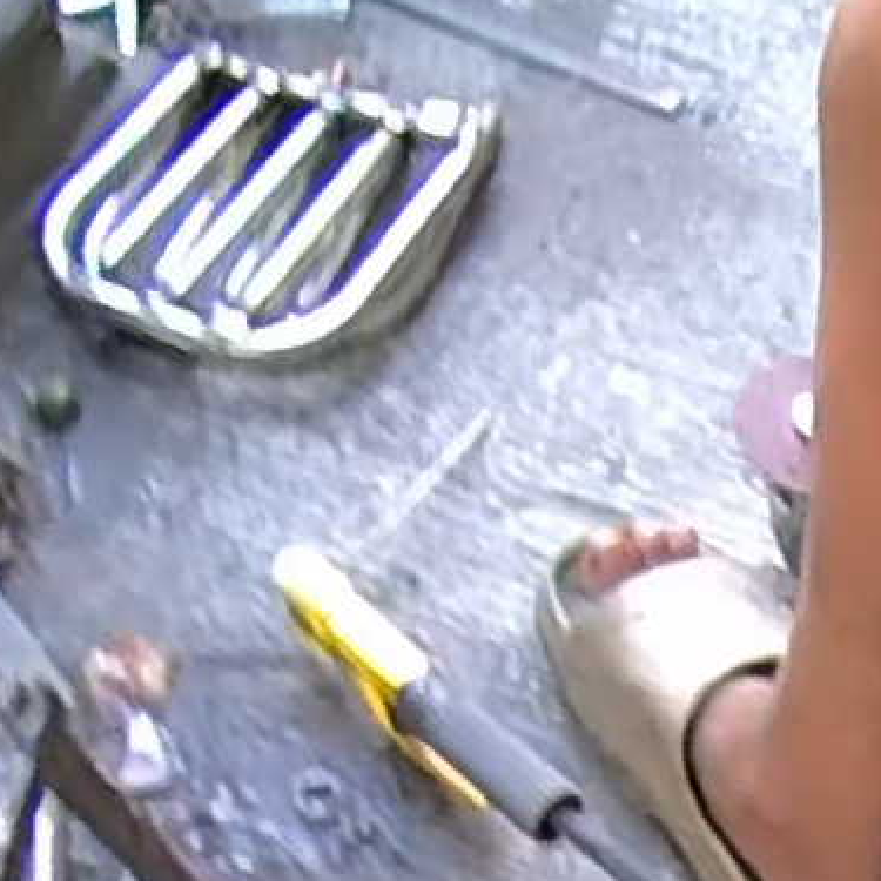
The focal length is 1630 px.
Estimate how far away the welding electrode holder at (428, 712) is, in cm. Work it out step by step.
Endpoints: (271, 569), (559, 834)
Real size: about 20.4 cm
Size in the image = sqrt((559 - 271)^2 + (834 - 569)^2) = 391 px
Depth = focal length * real size / size in the image = 1630 * 20.4 / 391 = 85.0 cm
